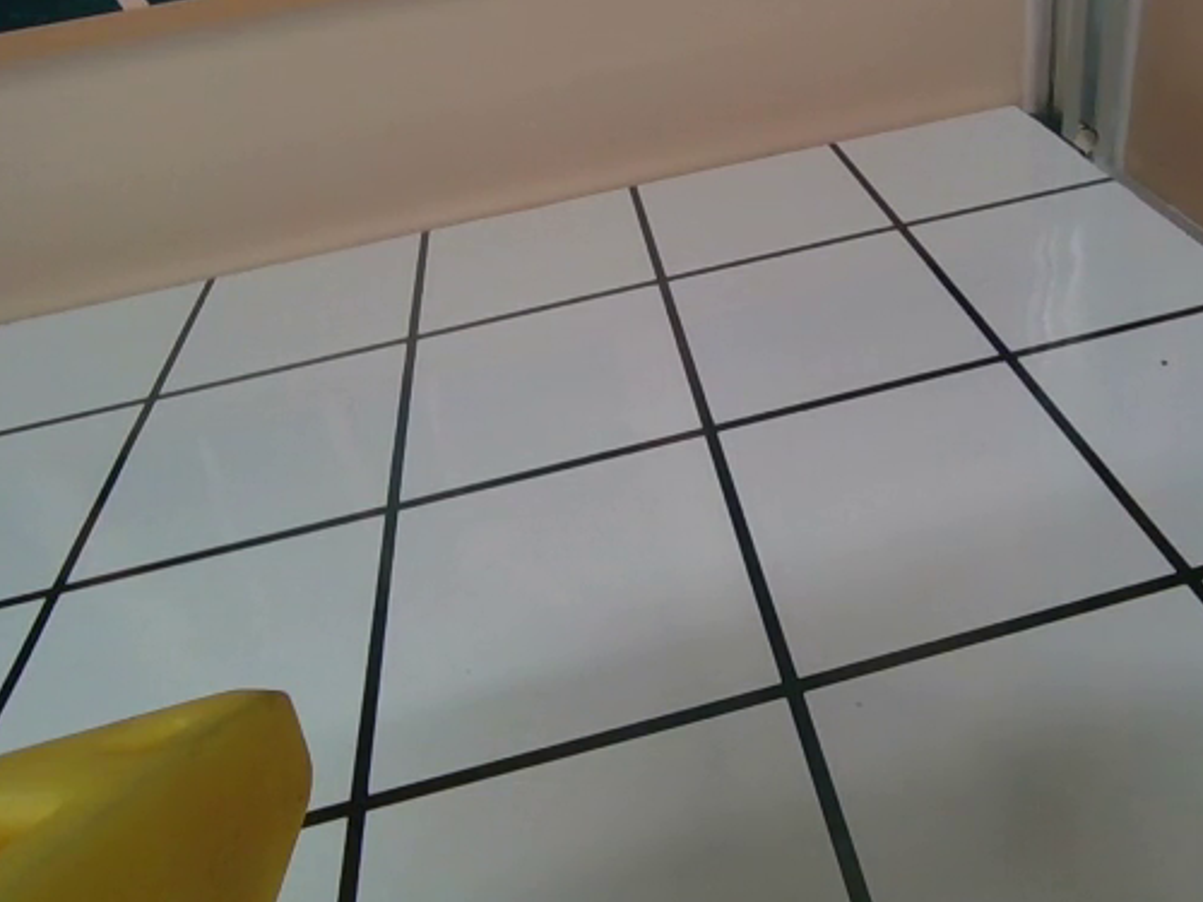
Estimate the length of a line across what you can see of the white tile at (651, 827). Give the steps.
Physical size ≈ 9.8 cm
Endpoints: (369, 827), (821, 827)
Size in the image = 821 - 369 = 452 px
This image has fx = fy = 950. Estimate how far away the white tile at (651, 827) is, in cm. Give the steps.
Depth = focal length × physical size / size in the image = 950 × 9.8 / 452 = 20.6 cm
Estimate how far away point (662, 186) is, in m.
0.455
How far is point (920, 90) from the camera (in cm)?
50.2
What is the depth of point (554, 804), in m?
0.203
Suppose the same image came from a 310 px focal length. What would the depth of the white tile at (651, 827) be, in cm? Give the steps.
Depth = focal length × physical size / size in the image = 310 × 9.8 / 452 = 6.7 cm
